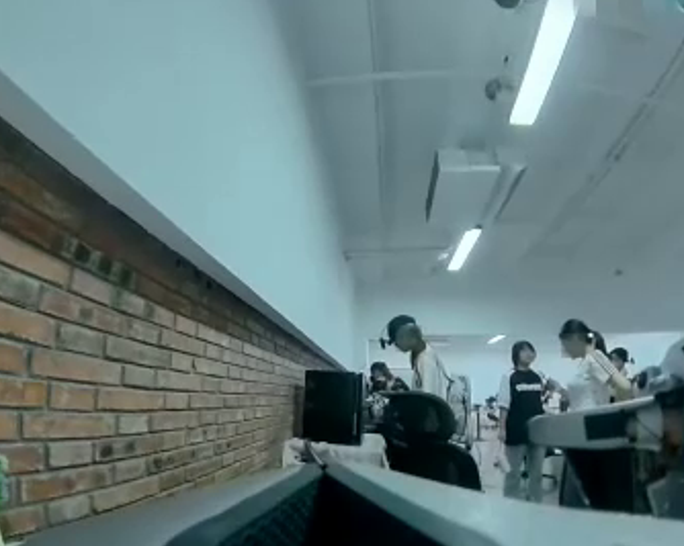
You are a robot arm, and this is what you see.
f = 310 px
> distance from camera to pixel (418, 60) in m? Format: JSON
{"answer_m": 1.97}
> When you look at this picture and think about how far things are from the camera, which would you say is nearer, pixel (334, 440) or pixel (447, 113)? Format: JSON
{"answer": "pixel (334, 440)"}
> Could you tell me how far apart pixel (148, 162) and pixel (361, 97) really are in m? Format: JSON
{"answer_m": 2.05}
> What depth does the camera see pixel (148, 162) at in m? Format: JSON
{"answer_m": 0.55}
> How far into the scene is pixel (535, 164), counting from the camera in m? Format: JSON
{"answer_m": 2.86}
> What distance separates pixel (361, 97) from the camera in m? Format: JSON
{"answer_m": 2.20}
> What is the distance between the camera and pixel (203, 311) in m? Format: JSON
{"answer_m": 0.99}
> How far apart are pixel (203, 311) and pixel (334, 440) in real space, point to point in m? Format: JSON
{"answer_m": 1.29}
